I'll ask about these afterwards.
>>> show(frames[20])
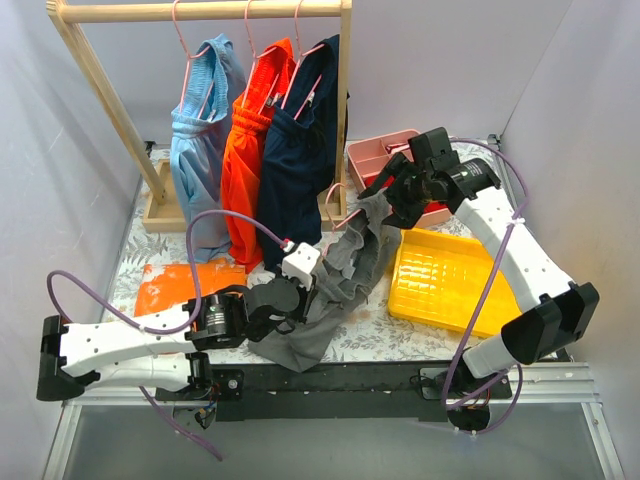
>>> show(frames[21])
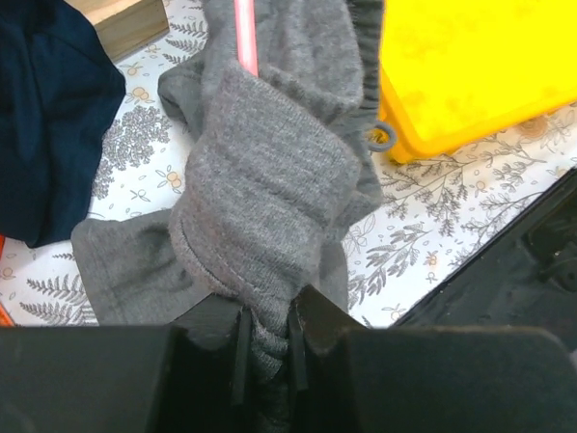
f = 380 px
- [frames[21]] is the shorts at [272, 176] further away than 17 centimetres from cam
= No
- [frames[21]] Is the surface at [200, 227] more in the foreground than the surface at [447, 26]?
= Yes
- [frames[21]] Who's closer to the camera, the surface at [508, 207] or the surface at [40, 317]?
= surface at [40, 317]
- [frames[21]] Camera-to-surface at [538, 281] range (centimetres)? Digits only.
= 36.9
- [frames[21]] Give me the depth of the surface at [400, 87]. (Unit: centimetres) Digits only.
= 39.9
